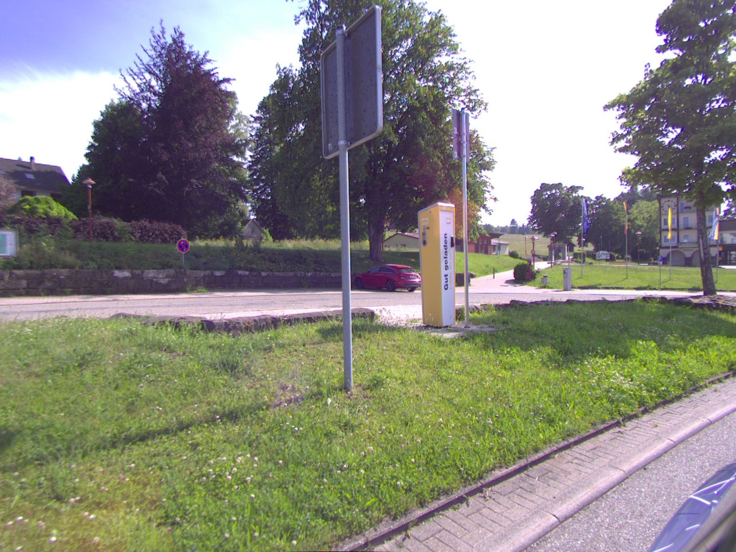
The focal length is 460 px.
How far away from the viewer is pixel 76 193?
161 ft

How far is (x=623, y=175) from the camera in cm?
1640

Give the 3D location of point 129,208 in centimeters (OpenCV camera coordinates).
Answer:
(-2640, -719, 4879)

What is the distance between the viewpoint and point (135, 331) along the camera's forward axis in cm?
491

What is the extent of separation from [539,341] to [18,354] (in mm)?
6262

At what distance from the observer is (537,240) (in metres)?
37.2

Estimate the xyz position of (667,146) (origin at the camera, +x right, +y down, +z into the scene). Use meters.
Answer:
(8.91, -3.71, 14.24)

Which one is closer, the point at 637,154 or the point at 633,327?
the point at 633,327

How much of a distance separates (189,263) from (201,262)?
868mm

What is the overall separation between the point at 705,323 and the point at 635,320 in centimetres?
190

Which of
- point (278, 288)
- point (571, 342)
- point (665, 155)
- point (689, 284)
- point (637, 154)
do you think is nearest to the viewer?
point (571, 342)

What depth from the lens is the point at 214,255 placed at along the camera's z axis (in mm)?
25535

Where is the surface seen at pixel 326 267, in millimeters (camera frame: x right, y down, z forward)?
(-2625, -519, 28389)

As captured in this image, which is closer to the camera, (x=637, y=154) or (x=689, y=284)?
(x=637, y=154)

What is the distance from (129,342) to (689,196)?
55.6ft

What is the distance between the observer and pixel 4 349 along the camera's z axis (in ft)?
13.3

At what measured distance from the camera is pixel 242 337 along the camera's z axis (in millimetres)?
5224

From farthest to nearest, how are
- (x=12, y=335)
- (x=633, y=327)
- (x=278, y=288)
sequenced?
(x=278, y=288) > (x=633, y=327) > (x=12, y=335)

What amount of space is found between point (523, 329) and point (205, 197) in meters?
47.2

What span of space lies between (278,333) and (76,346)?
80.2 inches

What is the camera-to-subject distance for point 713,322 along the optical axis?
10.1 m

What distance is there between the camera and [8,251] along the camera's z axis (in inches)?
588

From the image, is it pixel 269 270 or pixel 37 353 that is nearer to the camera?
pixel 37 353
